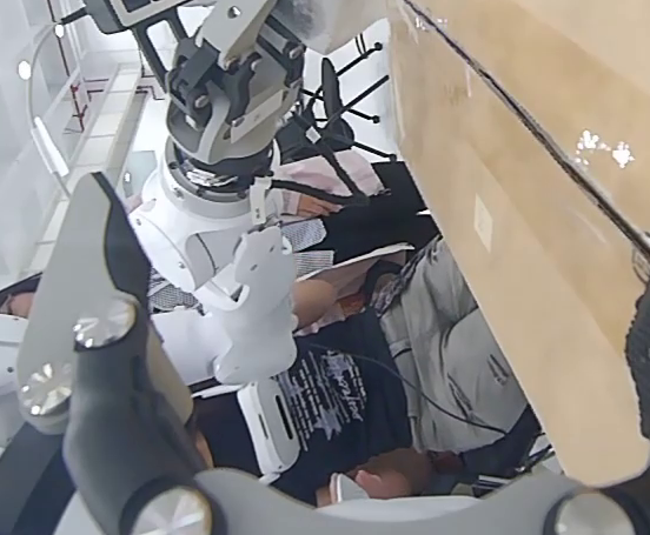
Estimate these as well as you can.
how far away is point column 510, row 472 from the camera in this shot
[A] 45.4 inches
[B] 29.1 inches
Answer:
A
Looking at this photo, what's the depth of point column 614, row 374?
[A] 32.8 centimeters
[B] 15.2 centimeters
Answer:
B
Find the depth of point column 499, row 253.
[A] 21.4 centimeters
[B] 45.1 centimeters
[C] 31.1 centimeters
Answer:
A
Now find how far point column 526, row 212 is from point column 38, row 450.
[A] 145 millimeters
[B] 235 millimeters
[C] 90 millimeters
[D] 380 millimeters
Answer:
A
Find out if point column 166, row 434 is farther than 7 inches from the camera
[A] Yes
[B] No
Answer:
B
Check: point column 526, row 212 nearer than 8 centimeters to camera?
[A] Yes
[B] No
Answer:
B
